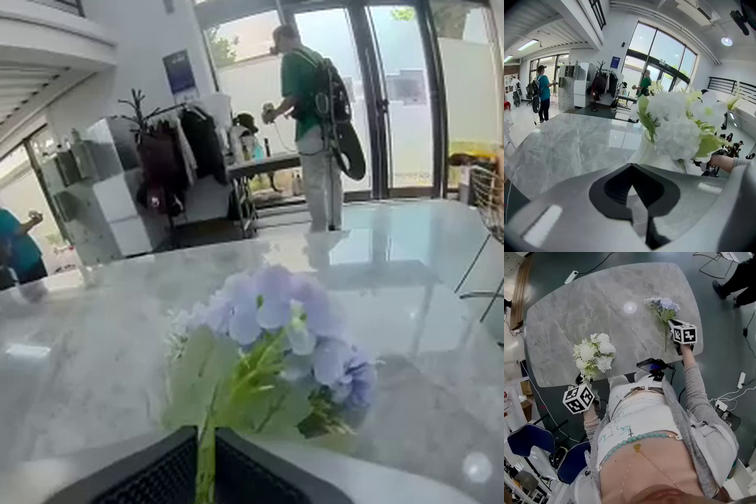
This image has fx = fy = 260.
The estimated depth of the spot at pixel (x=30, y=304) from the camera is 45 cm.
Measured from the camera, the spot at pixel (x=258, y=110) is 305 cm away.
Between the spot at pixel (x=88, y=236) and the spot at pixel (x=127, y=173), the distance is 114 cm.
